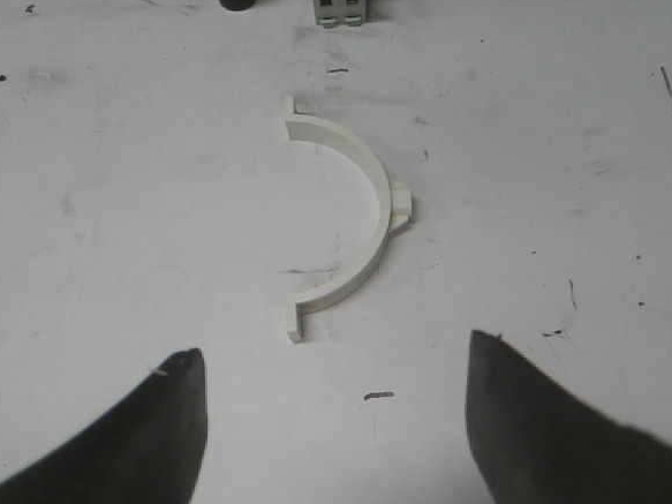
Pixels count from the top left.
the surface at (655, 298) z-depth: 12 inches
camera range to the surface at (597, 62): 15 inches
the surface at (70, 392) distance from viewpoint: 12 inches
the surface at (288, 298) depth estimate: 12 inches
